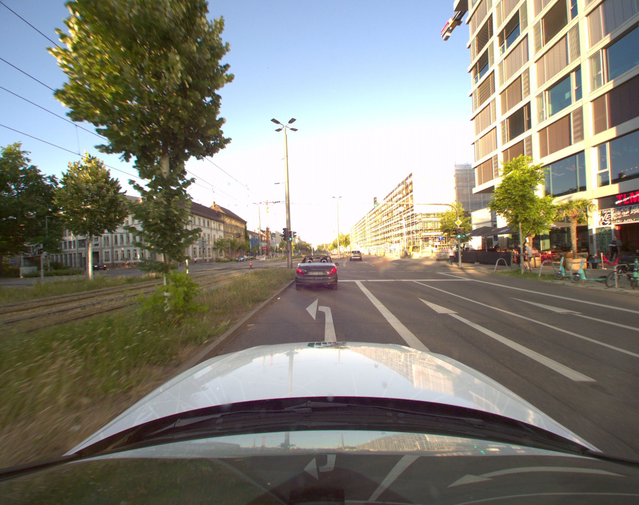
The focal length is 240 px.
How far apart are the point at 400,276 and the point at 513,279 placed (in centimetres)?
554

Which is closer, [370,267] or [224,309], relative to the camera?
[224,309]

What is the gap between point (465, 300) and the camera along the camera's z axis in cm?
713

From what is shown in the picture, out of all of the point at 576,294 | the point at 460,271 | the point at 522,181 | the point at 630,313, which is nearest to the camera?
the point at 630,313

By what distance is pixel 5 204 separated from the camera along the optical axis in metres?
30.3

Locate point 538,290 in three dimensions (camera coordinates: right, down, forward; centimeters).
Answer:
(795, 143, 886)

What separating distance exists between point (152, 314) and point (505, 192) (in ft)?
53.9

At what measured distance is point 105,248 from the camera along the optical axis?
5767 cm

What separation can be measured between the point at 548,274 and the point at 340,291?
11.6 m

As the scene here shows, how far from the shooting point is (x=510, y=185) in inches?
506

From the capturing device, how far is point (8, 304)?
26.7 feet

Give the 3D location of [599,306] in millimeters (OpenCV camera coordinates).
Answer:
(7280, 1440, 6319)

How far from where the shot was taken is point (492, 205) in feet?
47.1

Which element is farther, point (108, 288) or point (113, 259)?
point (113, 259)

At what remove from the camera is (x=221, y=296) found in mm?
7617

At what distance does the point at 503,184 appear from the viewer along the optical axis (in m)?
13.3

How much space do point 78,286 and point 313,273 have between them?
40.1 ft

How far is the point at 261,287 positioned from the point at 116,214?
1269 cm

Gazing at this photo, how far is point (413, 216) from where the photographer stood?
212ft

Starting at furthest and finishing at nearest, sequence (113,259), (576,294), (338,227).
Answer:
1. (113,259)
2. (338,227)
3. (576,294)

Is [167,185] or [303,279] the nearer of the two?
[167,185]

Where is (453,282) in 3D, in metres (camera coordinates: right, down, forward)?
(6.04, 1.45, 11.09)

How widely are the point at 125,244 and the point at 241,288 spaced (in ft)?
202
